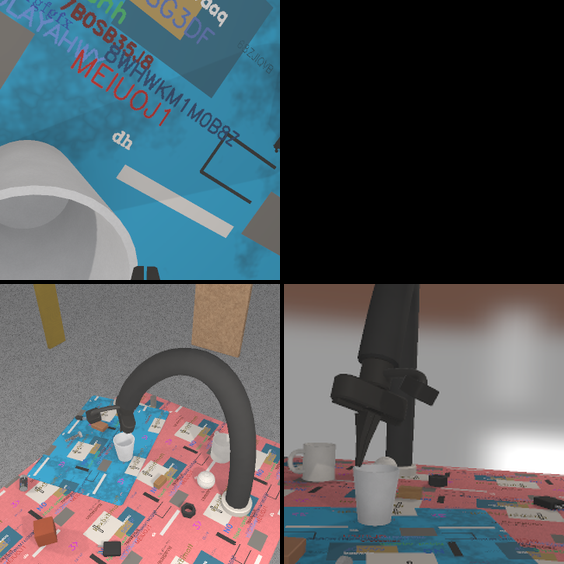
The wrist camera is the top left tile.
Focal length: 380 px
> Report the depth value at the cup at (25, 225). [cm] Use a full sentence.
Along the camera's viewing axis, the cup at (25, 225) is 20.2 centimetres out.
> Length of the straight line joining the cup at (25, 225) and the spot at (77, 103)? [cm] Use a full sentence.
The actual distance between the cup at (25, 225) and the spot at (77, 103) is close to 7.0 centimetres.
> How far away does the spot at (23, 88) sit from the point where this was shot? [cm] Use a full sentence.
From where the picture was taken, the spot at (23, 88) is about 18.5 centimetres away.
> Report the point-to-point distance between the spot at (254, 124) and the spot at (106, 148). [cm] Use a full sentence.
distance from the spot at (254, 124) to the spot at (106, 148) is roughly 9.0 centimetres
